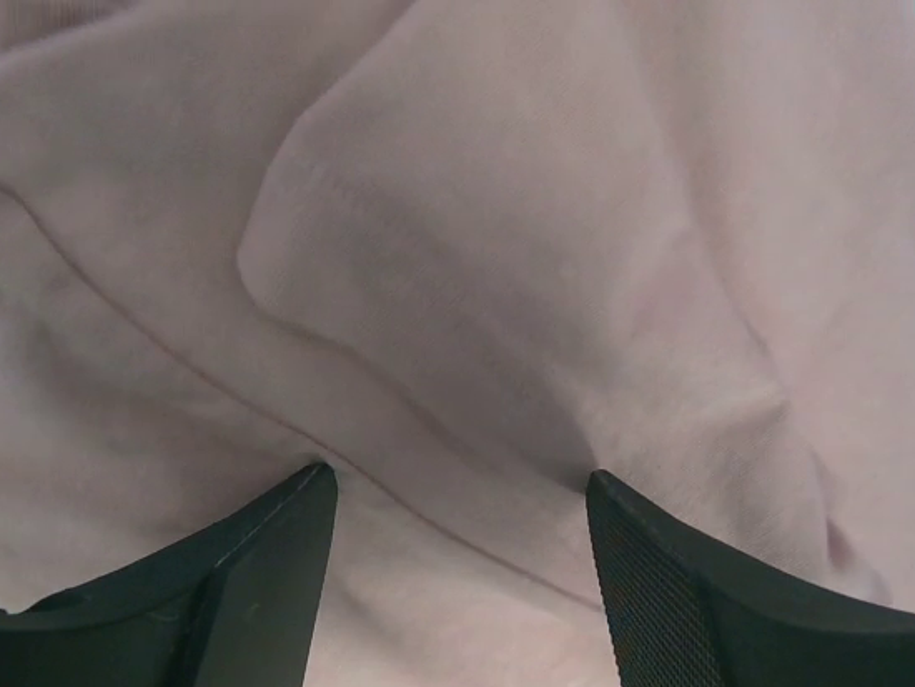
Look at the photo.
TCP lateral offset to the wrinkled pink cloth located at x=479, y=253:
Right: 0.5 cm.
